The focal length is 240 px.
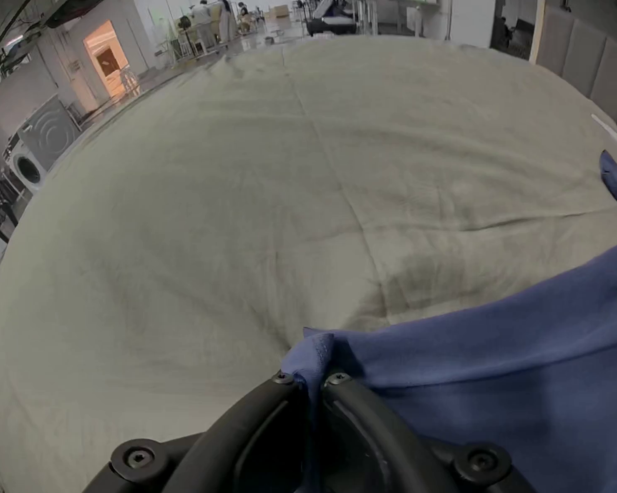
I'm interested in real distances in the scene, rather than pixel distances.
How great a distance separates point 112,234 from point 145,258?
67 millimetres

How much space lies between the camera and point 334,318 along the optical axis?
10.2cm

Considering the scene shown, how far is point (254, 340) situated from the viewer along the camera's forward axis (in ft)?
0.331

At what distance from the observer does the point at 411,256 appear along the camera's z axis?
0.114m

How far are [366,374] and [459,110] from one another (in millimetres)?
270

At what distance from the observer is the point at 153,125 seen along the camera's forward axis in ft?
0.959

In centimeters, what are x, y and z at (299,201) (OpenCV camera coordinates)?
(-0.6, -2.8, 14.4)

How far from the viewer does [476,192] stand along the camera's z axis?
0.433 ft

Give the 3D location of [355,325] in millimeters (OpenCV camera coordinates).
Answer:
(21, 35, 99)

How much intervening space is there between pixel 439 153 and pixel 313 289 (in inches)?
5.65

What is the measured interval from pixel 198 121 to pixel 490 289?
32.7 cm

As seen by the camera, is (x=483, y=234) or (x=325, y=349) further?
(x=483, y=234)

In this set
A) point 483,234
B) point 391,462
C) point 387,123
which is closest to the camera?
point 391,462

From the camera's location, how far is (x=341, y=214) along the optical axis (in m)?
0.134

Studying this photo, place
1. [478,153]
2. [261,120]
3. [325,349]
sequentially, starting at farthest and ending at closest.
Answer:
[261,120] → [478,153] → [325,349]

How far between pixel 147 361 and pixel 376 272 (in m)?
0.132

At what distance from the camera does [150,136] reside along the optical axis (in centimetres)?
26.6

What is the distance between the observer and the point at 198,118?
0.256m

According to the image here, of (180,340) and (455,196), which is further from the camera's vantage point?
(455,196)

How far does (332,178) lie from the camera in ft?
0.498

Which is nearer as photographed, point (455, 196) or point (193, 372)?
point (193, 372)

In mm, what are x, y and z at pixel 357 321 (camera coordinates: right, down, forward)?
(21, 33, 99)

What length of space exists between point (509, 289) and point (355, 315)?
0.284ft
